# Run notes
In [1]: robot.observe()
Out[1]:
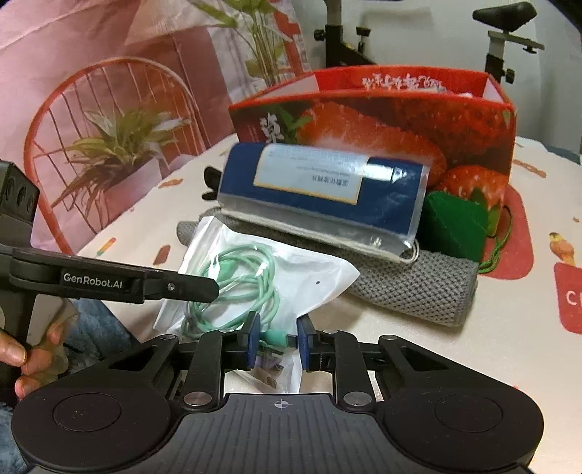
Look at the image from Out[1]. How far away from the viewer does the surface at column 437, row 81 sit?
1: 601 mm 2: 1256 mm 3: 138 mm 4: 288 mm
4
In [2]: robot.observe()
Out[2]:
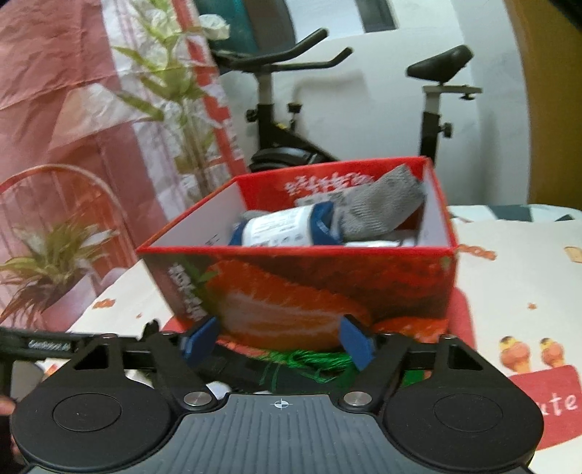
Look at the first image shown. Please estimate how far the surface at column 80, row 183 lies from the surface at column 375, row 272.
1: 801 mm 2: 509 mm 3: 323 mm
2
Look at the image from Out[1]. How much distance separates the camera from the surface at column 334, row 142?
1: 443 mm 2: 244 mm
2
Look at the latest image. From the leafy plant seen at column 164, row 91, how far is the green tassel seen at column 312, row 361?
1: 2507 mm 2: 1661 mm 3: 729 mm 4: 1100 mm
3
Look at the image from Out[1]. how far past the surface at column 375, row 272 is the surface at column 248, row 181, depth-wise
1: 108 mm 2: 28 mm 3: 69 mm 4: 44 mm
4
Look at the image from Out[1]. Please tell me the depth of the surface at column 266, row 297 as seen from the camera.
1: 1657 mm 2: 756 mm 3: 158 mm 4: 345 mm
3
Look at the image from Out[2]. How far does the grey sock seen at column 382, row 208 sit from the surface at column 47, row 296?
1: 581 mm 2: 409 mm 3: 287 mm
1
